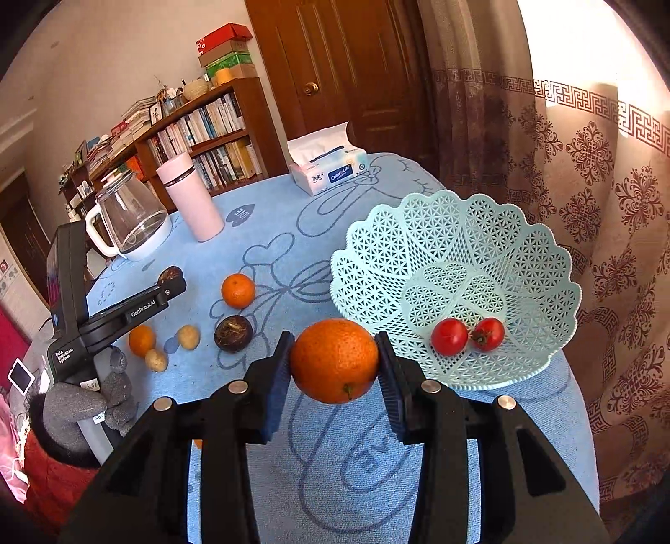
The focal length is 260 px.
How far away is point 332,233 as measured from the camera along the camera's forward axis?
1.113 feet

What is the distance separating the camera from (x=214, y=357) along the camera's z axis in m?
0.237

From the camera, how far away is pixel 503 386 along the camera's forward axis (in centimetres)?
11.0

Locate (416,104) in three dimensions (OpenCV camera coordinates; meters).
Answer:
(0.403, -0.812, 0.988)

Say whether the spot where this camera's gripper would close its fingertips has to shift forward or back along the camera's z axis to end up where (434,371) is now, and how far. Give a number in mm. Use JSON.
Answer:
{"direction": "forward", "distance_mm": 28}

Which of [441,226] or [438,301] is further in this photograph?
[441,226]

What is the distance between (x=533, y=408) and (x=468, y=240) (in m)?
0.185

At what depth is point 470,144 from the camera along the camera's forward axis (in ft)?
2.309

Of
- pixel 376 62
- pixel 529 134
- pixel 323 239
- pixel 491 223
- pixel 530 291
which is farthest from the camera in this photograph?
pixel 376 62

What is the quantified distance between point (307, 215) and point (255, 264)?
4.49 inches

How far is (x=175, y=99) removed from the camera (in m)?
0.934

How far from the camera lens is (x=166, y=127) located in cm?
106.4

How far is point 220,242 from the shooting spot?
1.324ft

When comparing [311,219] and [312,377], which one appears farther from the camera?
[311,219]

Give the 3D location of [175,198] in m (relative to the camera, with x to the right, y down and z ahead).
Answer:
(-0.266, -0.129, 0.364)

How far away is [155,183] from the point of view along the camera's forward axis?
50.51 inches

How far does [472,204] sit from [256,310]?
26.5cm

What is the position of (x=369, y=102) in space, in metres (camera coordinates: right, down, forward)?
(0.180, -0.824, 1.030)

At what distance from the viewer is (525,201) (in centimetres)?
67.7

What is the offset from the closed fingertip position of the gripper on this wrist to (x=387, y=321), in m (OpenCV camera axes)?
(0.045, 0.003, 0.082)

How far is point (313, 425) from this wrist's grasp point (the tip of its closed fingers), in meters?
0.089

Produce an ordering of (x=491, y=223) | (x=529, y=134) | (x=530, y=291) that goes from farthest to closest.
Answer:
(x=529, y=134) → (x=491, y=223) → (x=530, y=291)

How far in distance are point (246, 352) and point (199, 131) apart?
1333 millimetres

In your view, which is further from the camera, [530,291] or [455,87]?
[455,87]

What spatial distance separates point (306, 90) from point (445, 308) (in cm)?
126.3

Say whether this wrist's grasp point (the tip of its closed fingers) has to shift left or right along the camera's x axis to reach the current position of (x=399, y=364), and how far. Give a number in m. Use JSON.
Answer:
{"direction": "right", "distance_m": 0.025}

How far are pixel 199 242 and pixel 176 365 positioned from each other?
0.257 metres
